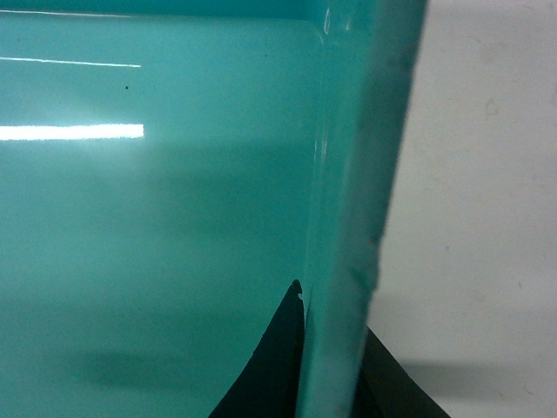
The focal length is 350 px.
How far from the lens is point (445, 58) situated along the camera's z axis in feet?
0.41

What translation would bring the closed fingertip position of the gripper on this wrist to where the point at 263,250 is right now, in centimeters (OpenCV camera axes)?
(-1.8, -0.9, 3.8)

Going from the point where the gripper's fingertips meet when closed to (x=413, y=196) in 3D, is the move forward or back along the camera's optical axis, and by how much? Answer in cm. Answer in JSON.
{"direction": "forward", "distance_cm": 3.2}

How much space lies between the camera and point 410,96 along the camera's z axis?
128 mm

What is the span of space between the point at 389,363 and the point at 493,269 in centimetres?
8.8

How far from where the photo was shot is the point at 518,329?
139 mm

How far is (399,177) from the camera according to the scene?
132 millimetres

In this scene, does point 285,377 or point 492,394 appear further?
point 492,394

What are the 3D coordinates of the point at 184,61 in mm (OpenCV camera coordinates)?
(-38, -59, 132)

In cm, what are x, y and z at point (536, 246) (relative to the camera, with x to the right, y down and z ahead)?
(9.7, 1.1, 13.4)

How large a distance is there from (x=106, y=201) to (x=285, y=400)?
11.5 cm

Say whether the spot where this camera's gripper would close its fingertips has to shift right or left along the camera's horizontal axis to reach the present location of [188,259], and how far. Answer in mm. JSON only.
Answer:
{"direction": "left", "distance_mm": 48}

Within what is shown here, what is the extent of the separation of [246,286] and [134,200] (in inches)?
2.26

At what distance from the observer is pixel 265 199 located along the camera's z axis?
13.7 centimetres

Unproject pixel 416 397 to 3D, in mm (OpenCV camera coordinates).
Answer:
(25, 34, 65)

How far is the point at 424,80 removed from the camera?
126 mm

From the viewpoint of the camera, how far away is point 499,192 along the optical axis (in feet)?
0.43

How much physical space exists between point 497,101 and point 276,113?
8.0 centimetres

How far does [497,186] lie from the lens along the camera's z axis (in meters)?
0.13

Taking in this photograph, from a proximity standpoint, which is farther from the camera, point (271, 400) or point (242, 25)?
point (242, 25)

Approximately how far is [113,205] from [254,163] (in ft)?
0.20

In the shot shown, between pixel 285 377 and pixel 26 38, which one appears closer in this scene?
pixel 285 377

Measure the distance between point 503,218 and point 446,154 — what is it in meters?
0.03

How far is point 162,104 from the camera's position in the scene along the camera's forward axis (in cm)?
13.5

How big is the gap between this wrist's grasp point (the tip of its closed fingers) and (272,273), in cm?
4.2
